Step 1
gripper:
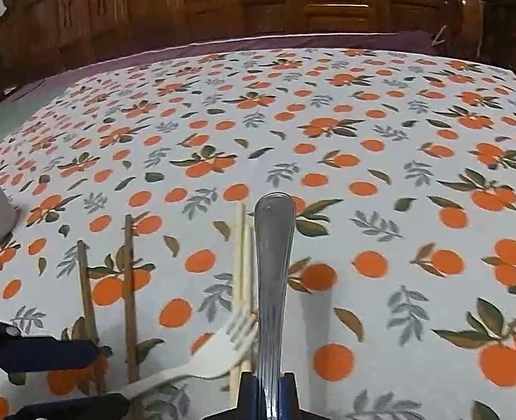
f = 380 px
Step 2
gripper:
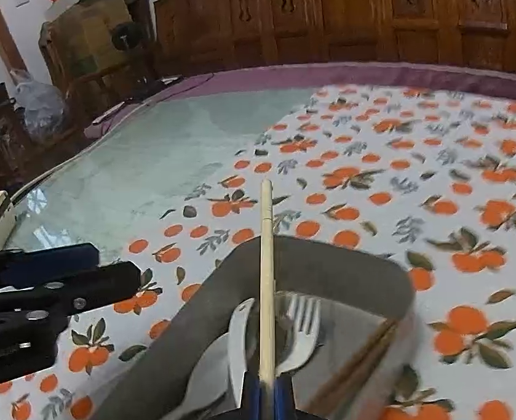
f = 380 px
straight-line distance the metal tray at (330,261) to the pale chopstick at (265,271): 0.087 metres
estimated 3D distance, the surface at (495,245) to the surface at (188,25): 1.795 metres
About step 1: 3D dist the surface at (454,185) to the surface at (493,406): 0.180 metres
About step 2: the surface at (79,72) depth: 1.740 metres
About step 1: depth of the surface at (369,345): 0.182 metres
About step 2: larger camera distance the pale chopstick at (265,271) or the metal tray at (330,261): the metal tray
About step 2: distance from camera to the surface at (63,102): 1.701 metres
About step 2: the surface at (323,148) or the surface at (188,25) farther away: the surface at (188,25)
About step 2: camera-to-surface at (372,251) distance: 0.287 metres
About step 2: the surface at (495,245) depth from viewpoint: 0.259 metres
